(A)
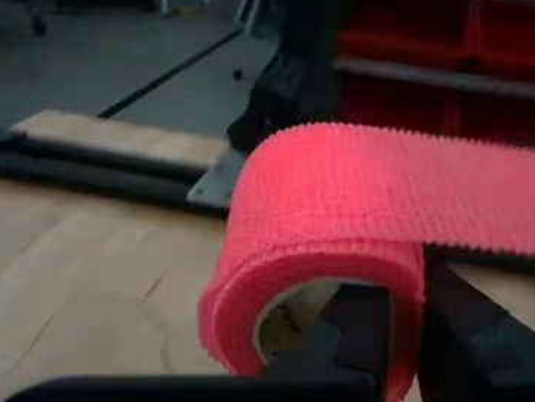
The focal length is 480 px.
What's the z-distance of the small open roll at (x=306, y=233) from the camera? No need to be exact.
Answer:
approx. 9 cm
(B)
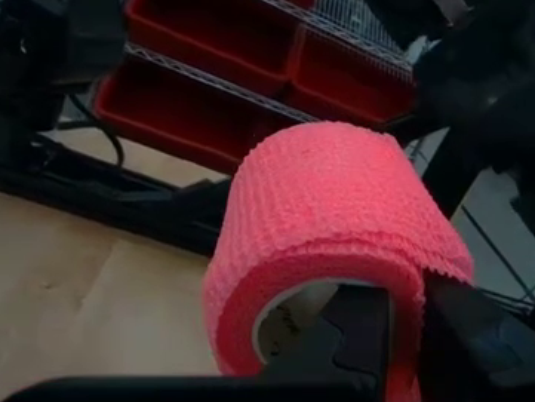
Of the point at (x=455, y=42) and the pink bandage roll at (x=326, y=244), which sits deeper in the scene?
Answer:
the point at (x=455, y=42)
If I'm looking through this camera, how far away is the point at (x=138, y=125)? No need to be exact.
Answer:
approx. 171 cm
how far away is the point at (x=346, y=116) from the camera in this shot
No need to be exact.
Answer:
approx. 176 cm
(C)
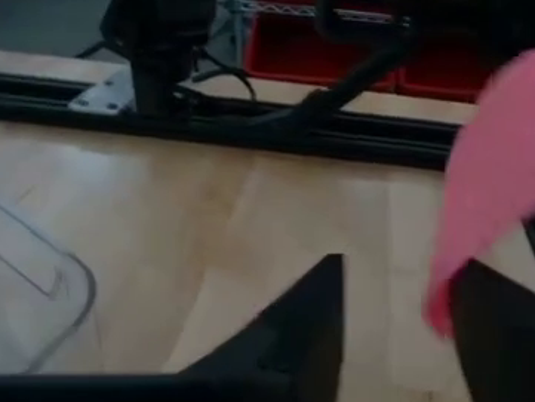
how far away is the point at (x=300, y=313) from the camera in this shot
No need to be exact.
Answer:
approx. 8 cm
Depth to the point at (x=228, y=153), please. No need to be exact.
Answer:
approx. 48 cm
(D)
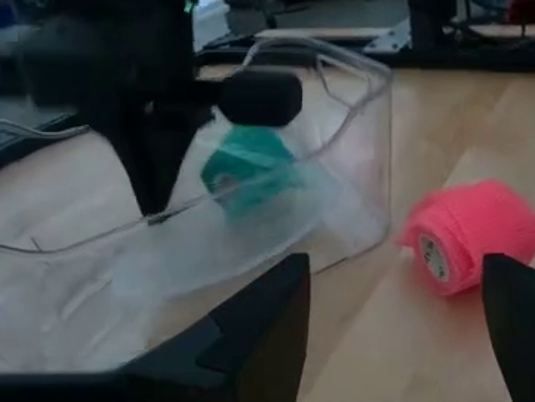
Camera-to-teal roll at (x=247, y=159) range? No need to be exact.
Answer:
approx. 34 cm
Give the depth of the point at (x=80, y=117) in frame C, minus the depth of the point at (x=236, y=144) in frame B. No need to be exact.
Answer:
-129 cm
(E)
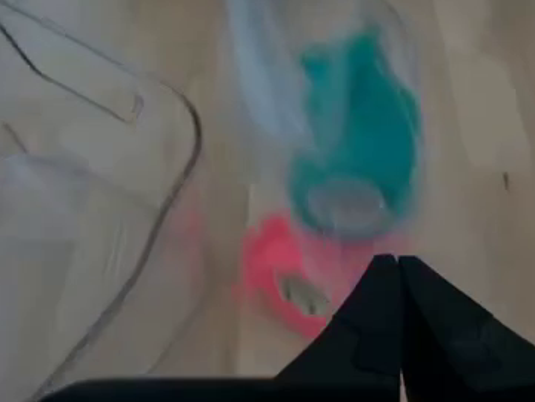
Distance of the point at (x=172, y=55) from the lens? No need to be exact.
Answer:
approx. 33 cm
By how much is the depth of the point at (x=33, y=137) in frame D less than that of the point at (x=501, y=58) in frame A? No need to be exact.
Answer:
92 cm
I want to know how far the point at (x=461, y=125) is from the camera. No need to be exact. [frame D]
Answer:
approx. 42 cm
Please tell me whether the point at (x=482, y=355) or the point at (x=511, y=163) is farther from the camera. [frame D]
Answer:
the point at (x=511, y=163)
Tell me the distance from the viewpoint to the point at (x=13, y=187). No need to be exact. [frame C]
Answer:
approx. 44 cm
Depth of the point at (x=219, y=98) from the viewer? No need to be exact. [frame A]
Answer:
approx. 289 cm
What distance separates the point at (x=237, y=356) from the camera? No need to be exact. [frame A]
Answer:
approx. 10 cm
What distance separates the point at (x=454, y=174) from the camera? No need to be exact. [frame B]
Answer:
approx. 41 cm
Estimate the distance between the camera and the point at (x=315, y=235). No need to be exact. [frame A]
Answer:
approx. 9 cm
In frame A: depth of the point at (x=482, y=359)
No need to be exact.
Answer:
approx. 6 cm
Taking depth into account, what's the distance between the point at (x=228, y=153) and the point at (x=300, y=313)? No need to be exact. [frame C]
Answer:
approx. 41 cm
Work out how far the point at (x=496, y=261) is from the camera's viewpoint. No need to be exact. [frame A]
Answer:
approx. 46 cm
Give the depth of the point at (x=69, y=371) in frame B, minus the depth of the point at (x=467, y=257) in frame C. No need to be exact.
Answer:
21 cm
